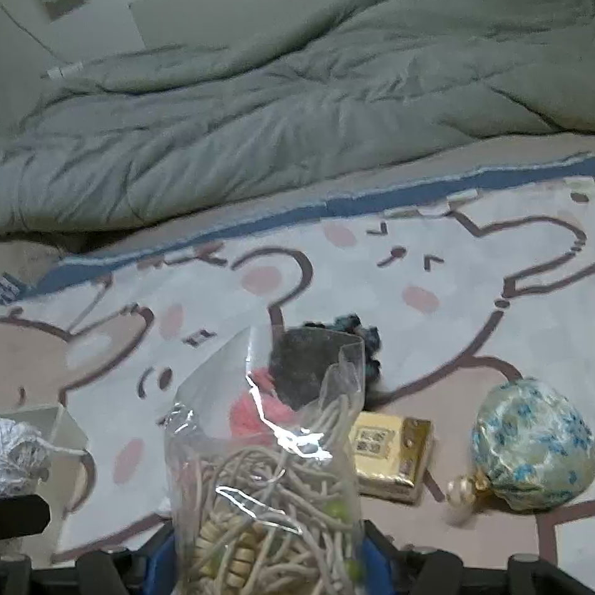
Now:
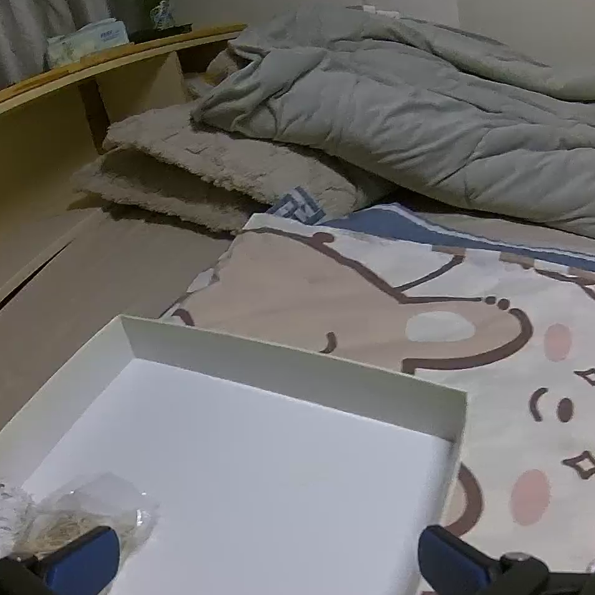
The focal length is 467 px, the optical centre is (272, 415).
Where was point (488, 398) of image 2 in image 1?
[108, 395]
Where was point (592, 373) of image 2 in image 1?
[199, 335]
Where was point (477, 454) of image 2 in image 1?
[96, 441]
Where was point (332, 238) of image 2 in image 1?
[21, 310]
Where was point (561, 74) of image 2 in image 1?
[230, 52]
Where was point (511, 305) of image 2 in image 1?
[139, 306]
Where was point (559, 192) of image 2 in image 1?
[209, 174]
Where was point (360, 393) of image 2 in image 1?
hidden
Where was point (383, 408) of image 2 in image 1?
hidden
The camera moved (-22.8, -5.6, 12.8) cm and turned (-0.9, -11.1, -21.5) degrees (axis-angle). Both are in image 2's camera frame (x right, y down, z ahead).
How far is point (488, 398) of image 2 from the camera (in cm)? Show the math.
Match in image 1: (108, 395)
Lens distortion: too large to triangulate
Estimated depth: about 34.4 cm
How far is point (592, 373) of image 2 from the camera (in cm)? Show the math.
Match in image 1: (199, 335)
Lens distortion: too large to triangulate
Estimated depth: about 33.3 cm
